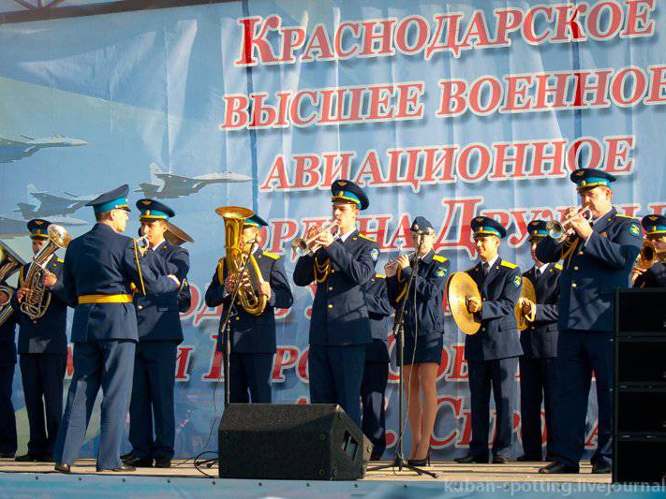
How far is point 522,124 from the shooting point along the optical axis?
16.4 meters

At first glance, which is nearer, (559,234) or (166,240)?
(559,234)

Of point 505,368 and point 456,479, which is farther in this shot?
point 505,368

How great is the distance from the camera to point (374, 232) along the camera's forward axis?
55.1 feet

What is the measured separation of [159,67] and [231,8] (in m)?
0.94

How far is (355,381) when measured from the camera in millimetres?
13505

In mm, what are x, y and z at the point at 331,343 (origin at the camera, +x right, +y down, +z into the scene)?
(-14, 685, 13447)

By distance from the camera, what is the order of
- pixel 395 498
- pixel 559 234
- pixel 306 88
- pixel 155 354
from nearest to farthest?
1. pixel 395 498
2. pixel 559 234
3. pixel 155 354
4. pixel 306 88

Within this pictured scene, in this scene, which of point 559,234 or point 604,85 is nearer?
point 559,234

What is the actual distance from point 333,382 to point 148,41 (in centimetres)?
559

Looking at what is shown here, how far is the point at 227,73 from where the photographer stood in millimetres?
17633

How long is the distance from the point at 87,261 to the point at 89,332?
49cm

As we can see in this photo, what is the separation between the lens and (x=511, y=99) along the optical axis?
1640 centimetres

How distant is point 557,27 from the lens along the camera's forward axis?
1621cm

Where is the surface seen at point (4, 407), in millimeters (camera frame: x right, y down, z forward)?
(-3001, 1445, 16788)

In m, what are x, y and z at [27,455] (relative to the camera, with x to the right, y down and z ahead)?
(-2.63, 1.77, 15.82)

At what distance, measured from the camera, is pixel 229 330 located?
14.7 m

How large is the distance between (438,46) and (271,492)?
718 centimetres

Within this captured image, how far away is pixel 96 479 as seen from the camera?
11.0m

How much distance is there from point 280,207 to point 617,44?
3506 mm

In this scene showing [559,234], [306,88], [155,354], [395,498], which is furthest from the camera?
[306,88]

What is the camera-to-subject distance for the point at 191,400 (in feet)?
56.7

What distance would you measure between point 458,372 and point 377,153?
2159 millimetres
